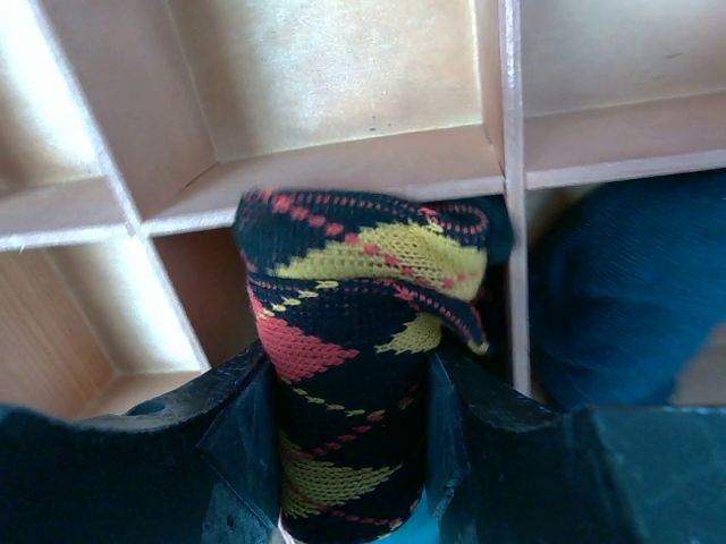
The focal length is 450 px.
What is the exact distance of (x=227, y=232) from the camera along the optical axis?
0.138 m

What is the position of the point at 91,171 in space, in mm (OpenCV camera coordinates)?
(-95, -33, 149)

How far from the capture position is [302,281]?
9.0 centimetres

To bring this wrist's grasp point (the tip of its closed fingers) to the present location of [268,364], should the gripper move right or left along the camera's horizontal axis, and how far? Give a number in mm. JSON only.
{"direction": "left", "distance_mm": 19}

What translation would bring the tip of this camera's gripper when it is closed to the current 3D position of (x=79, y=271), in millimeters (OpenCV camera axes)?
(-108, -18, 23)

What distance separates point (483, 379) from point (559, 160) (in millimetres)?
47

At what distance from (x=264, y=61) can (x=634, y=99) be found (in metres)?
0.101

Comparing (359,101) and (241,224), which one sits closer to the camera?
(241,224)

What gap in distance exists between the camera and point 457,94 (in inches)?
4.81

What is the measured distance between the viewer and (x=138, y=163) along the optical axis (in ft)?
0.342

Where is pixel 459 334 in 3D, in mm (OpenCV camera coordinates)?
(20, 15, 101)

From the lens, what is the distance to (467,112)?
124 mm

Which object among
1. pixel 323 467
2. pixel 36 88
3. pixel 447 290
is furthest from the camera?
pixel 36 88

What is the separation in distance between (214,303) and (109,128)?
54 mm

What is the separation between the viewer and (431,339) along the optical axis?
10.4 cm

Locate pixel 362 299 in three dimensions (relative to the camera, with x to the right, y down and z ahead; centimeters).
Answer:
(-0.2, 0.6, 9.0)

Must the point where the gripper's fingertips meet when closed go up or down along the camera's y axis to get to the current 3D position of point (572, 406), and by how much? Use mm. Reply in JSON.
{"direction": "down", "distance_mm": 20}

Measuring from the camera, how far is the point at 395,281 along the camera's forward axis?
0.089m

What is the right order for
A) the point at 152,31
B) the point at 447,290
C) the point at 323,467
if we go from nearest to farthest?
the point at 323,467
the point at 447,290
the point at 152,31

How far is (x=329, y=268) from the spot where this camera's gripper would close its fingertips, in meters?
0.064

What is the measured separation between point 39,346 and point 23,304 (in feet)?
0.055

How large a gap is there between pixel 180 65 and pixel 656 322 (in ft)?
0.469

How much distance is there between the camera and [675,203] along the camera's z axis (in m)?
0.095

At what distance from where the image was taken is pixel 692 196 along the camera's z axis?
9.2 cm

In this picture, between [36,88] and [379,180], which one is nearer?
[379,180]

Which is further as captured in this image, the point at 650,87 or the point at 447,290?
the point at 650,87

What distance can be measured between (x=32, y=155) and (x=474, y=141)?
0.145 meters
